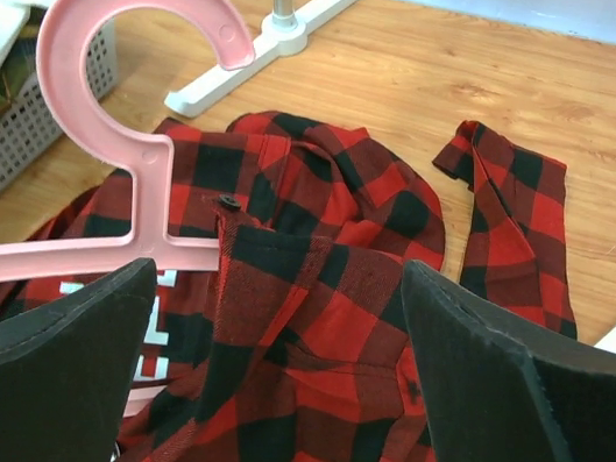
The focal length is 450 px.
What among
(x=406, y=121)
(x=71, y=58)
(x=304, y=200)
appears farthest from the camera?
(x=406, y=121)

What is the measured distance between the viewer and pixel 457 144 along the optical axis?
46.8 centimetres

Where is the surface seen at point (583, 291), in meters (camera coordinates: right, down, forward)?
(0.238, 0.052, 0.396)

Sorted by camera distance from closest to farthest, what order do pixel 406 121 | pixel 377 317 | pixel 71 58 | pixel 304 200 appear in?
pixel 71 58, pixel 377 317, pixel 304 200, pixel 406 121

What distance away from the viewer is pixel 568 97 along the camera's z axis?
521 mm

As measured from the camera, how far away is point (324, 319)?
0.277m

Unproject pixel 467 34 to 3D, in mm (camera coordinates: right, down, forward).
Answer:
(209, -258, 586)

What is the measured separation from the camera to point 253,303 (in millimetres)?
240

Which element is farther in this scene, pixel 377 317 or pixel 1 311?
pixel 1 311

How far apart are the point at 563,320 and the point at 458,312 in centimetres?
32.8

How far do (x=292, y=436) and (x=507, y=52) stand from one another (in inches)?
20.40

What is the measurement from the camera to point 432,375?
12.0 cm

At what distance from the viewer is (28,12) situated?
369 mm

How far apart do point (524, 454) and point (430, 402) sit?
5.0 centimetres

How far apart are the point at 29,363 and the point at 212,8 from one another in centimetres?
13.6

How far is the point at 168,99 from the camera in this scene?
0.496 metres

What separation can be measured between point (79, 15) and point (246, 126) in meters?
0.320

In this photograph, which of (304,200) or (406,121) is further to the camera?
(406,121)

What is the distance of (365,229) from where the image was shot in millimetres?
383

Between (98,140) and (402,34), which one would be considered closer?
(98,140)

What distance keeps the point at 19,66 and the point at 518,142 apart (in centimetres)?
49.1

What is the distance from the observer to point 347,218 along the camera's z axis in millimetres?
409

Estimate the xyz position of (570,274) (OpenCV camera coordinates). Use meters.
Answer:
(0.232, 0.038, 0.405)
